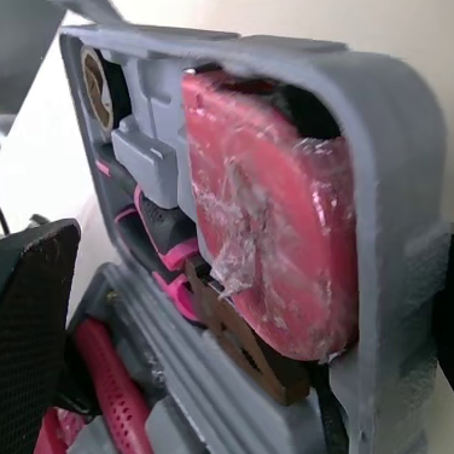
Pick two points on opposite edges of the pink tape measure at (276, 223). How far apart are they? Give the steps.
Actual size ≈ 4.7 cm
Edge pixels: (263, 101), (292, 358)
Apparent size = √((292 − 263)² + (358 − 101)²) = 259 px
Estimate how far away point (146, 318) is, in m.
0.218
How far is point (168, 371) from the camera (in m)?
0.199
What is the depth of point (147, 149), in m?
0.153
